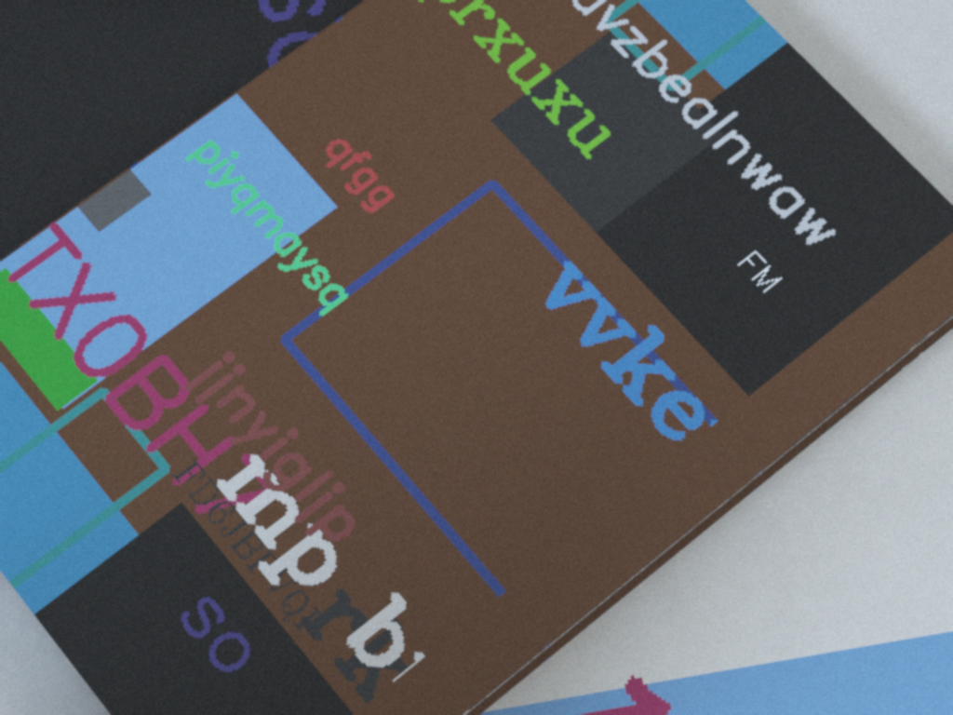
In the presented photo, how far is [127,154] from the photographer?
450mm

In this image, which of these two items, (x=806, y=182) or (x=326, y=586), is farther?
(x=806, y=182)

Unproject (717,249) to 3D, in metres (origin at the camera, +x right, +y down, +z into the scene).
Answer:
(0.047, -0.021, 0.427)

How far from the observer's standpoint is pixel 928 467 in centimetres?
42.1

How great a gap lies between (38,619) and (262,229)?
0.088 meters

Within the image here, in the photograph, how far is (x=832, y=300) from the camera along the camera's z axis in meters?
0.423

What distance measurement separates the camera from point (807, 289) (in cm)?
42.4

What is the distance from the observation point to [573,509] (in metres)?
0.408

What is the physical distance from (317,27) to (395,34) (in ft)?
0.073

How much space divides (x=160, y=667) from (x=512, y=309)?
9.6 centimetres

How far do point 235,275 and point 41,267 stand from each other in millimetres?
39

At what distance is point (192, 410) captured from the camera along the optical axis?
0.417 metres

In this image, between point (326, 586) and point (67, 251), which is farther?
point (67, 251)

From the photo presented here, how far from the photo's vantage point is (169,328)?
42.3 centimetres

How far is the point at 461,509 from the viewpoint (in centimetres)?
40.8

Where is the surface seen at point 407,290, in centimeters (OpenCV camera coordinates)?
(-1.4, -1.3, 42.5)

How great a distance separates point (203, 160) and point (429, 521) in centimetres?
8.9

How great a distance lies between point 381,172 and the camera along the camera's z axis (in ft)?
1.427

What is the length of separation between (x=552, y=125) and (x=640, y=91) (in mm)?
19

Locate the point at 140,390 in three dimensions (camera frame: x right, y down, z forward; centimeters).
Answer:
(-6.5, 0.6, 41.8)
